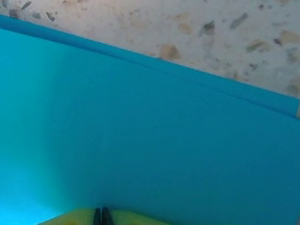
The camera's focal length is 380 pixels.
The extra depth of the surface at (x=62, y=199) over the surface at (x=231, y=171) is 2 cm.
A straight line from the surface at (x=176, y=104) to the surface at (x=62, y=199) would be 4 cm long.
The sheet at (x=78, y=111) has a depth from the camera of 8 cm.
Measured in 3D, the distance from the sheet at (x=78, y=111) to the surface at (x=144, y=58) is 2 cm.
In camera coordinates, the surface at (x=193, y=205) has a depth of 8 cm.
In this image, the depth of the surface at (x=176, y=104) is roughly 7 cm.
